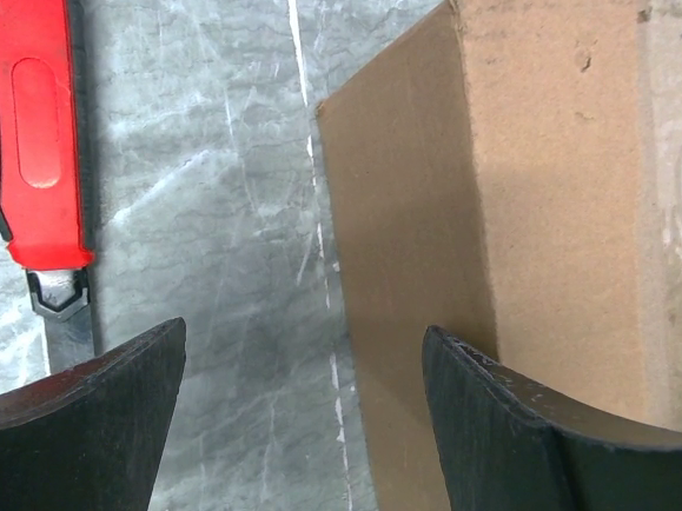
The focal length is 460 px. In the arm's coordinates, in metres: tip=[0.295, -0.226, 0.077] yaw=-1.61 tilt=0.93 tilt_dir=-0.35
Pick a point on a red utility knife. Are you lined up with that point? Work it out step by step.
Red utility knife: at (34, 147)
Where the gripper would land if lowered straight down: (254, 315)
Offset right in the picture ≈ -0.083 m
Offset up in the picture ≈ 0.062 m
Picture right, in the arm's axes = (cos(yaw), sin(yaw)) = (cos(-1.61), sin(-1.61)) = (-0.039, -0.999)
Picture up, in the arm's axes = (-sin(yaw), cos(yaw)) = (0.999, -0.039)
Move = offset right × picture right + offset up × picture up = -0.083 × (-0.039, -0.999) + 0.062 × (0.999, -0.039) = (0.065, 0.080) m
Target = tip + move = (0.295, -0.226) + (0.065, 0.080) = (0.360, -0.146) m
Distance to move = √(0.065² + 0.080²) = 0.103 m
Lined up (within 0.02 m)? 0.103 ≥ 0.02, so no
